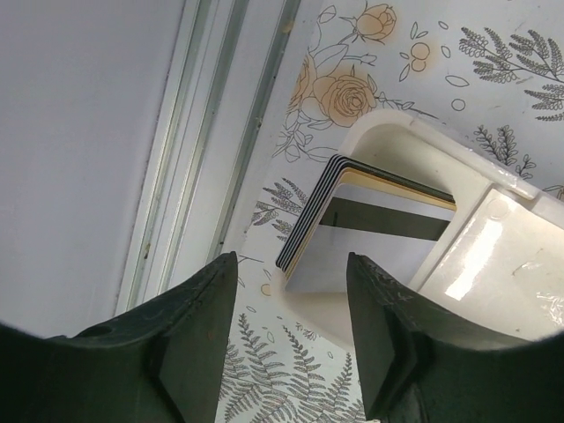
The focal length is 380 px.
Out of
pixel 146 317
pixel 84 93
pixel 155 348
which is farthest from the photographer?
pixel 84 93

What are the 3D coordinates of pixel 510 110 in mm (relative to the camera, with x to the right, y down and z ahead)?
(110, -49, 176)

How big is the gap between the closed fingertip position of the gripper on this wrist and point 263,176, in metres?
0.094

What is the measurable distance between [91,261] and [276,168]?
0.544ft

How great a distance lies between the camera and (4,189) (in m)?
0.193

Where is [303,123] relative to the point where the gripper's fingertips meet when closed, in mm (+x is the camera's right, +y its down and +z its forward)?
(7, -69, 61)

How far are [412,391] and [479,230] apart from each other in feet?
0.491

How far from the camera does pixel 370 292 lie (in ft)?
0.333

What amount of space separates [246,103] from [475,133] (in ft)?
0.433

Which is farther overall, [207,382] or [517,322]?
[517,322]

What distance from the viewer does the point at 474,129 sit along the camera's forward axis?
0.183 meters

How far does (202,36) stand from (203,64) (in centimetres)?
1.7

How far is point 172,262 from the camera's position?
0.959 ft

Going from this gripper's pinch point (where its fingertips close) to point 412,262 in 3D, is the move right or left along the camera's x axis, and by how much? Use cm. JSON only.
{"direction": "right", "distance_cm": 6.1}

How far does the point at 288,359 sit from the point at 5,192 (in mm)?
185

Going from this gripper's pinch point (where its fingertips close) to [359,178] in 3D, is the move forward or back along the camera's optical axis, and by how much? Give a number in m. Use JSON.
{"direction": "back", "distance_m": 0.021}

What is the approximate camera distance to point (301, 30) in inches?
8.41

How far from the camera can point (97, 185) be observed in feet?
0.853

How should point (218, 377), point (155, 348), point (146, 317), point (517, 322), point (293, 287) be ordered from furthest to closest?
point (517, 322) > point (293, 287) > point (218, 377) > point (146, 317) > point (155, 348)

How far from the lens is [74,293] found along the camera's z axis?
0.285 metres

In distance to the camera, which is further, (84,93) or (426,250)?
(84,93)

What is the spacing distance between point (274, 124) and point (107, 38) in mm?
102

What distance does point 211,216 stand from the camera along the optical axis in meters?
0.263

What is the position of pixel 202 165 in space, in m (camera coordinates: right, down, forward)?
(-0.054, -0.031, 0.260)

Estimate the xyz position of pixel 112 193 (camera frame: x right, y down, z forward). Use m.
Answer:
(-0.123, -0.013, 0.280)

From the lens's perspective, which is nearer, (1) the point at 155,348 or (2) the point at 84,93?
(1) the point at 155,348

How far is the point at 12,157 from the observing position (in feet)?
0.621
